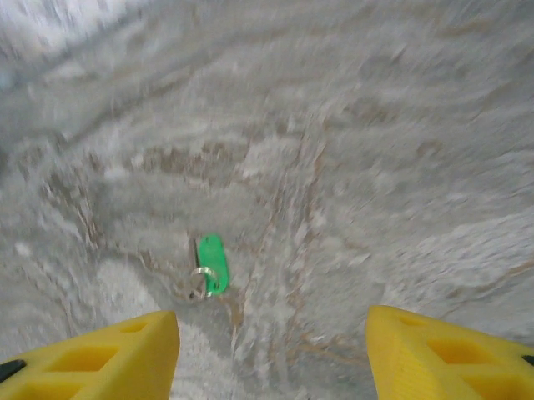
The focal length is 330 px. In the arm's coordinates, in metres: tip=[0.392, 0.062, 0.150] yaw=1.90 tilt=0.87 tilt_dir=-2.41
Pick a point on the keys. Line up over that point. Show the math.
Keys: at (211, 262)
Spot straight below the gripper: (359, 317)
Error right in the picture ~ -0.113 m
Error up in the picture ~ 0.044 m
Picture right, in the arm's axes = (cos(yaw), sin(yaw)) = (cos(1.90), sin(1.90)) = (-0.323, 0.946)
Picture up, in the arm's axes = (-sin(yaw), cos(yaw)) = (-0.946, -0.323)
Move = error right * picture right + error up * picture up = -0.113 * (-0.323, 0.946) + 0.044 * (-0.946, -0.323) = (-0.005, -0.121) m
New position = tip + move = (0.392, 0.062) + (-0.005, -0.121) = (0.387, -0.059) m
Length of the move = sqrt((-0.005)**2 + (-0.121)**2) = 0.121 m
Lined up already (within 0.02 m)? 0.121 >= 0.02, so no
